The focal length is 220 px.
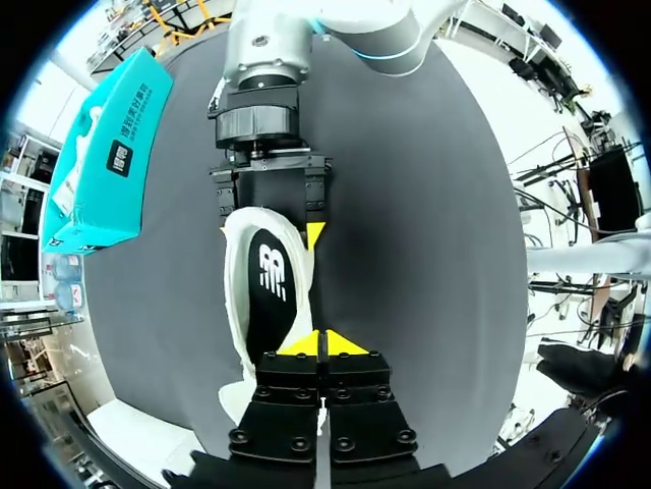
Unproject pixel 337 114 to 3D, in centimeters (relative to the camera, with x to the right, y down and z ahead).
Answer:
(2.1, -20.8, 28.4)

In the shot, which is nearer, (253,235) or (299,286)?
(299,286)

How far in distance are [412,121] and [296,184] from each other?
0.216m

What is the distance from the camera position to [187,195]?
0.280 meters

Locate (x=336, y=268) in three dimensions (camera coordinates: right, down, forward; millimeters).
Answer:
(16, 23, 268)

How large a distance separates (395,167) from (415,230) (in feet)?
0.305

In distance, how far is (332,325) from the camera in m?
0.263

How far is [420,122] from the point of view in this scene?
0.921ft

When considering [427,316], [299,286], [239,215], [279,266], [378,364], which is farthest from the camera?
[427,316]

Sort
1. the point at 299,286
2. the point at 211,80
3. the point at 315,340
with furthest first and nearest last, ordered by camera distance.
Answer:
the point at 211,80 → the point at 299,286 → the point at 315,340

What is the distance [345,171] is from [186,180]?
0.250 metres

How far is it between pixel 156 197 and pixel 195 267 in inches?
6.25

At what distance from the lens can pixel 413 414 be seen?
0.248 metres

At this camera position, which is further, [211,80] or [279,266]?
[211,80]

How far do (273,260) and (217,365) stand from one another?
198 millimetres

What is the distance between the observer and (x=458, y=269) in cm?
26.3

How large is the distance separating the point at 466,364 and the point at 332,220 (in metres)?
0.310

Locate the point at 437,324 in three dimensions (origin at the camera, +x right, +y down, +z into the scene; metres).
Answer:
(0.160, 0.105, 0.259)

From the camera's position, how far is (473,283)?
261mm

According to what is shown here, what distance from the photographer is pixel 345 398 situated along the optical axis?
0.216 ft

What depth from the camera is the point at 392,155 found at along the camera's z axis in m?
0.277

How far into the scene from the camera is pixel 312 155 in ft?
0.652

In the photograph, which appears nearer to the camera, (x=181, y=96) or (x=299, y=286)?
(x=299, y=286)
